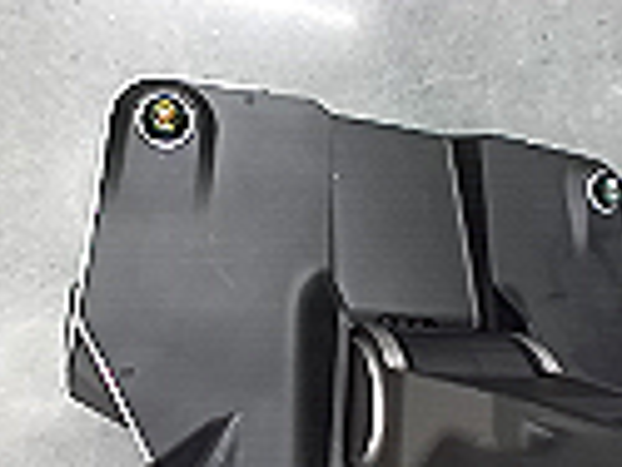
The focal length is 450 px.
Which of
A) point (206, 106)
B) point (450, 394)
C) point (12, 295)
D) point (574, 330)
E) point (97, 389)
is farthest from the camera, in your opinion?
point (12, 295)

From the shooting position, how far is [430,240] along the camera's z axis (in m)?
0.53

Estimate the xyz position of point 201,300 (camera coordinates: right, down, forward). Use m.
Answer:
(-0.099, 0.061, 0.407)

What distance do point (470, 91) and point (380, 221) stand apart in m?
0.54

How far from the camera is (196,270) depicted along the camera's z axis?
41.3cm

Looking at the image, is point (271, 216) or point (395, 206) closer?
point (271, 216)

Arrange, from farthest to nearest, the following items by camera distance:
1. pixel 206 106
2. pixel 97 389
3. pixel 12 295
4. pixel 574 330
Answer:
pixel 12 295 > pixel 574 330 > pixel 206 106 > pixel 97 389

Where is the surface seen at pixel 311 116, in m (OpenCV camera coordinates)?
(0.000, -0.126, 0.485)

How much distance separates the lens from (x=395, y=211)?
53.2 cm

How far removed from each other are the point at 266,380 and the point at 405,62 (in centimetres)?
69.9

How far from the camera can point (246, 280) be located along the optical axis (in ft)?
1.38

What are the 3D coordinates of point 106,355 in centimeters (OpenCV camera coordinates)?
(-17.2, 10.3, 37.8)

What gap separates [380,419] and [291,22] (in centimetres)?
69.8

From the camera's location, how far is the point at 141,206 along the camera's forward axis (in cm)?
41.2

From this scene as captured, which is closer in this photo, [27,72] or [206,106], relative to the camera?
[206,106]

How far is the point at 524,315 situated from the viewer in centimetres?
50.7

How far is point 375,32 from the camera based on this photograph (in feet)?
2.83

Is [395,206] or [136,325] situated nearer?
[136,325]

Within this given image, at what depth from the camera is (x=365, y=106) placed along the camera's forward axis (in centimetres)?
83.8

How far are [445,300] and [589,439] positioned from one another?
11.57 inches

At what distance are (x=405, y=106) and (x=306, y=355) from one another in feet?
1.98

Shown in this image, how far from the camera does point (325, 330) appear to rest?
0.41m

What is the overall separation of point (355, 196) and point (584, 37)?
33.73 inches
